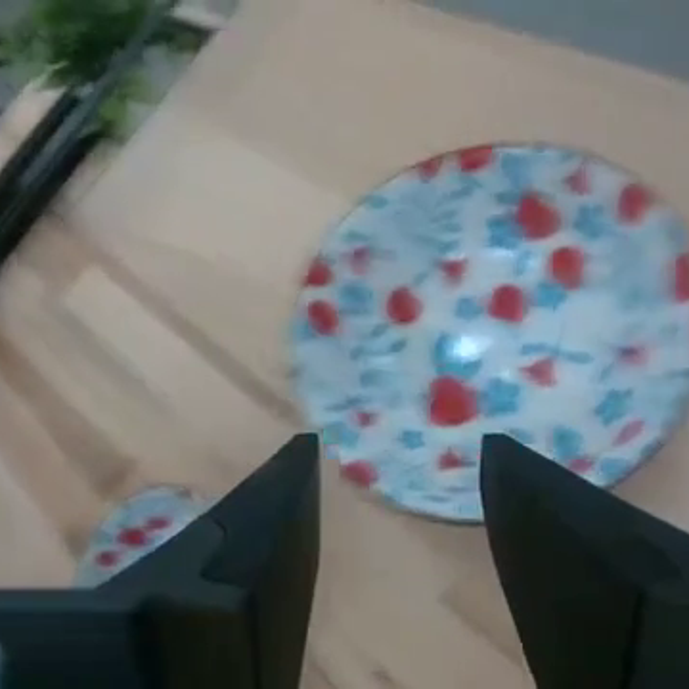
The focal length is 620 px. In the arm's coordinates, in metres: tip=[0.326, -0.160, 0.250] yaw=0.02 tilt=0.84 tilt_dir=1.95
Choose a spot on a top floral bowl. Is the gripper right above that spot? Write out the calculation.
Top floral bowl: at (523, 278)
Going straight down, the gripper lands at: (498, 533)
Offset right in the picture ≈ 0.021 m
Offset up in the picture ≈ 0.073 m
Picture right, in the arm's axes = (cos(yaw), sin(yaw)) = (cos(0.02), sin(0.02)) = (1.000, 0.020)
Picture up, in the arm's axes = (-sin(yaw), cos(yaw)) = (-0.020, 1.000)
Move = offset right × picture right + offset up × picture up = 0.021 × (1.000, 0.020) + 0.073 × (-0.020, 1.000) = (0.020, 0.073) m
Goal = tip + move = (0.326, -0.160) + (0.020, 0.073) = (0.346, -0.087) m
Distance to move = √(0.020² + 0.073²) = 0.076 m
Lined up (within 0.02 m)? 0.076 ≥ 0.02, so no
